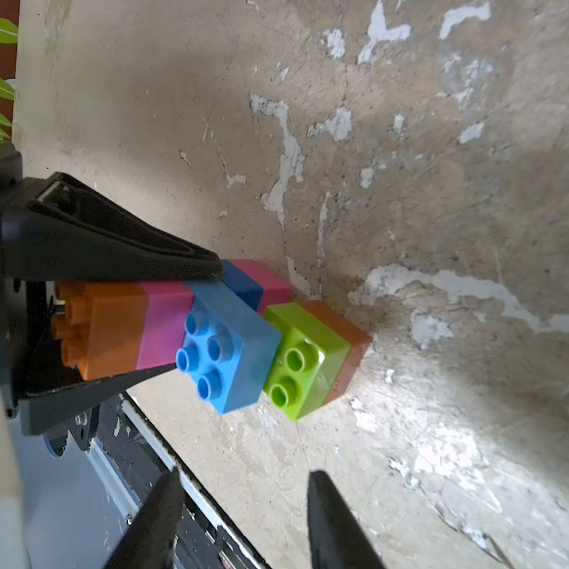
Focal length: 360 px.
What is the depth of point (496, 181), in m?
0.123
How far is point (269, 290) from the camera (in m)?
0.168
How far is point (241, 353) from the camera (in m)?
0.125
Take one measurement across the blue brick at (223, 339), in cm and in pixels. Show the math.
True size: about 3.6 cm
Endpoints: (191, 377), (251, 307)
Apparent size = sqrt((251 - 191)^2 + (377 - 307)^2) = 92 px
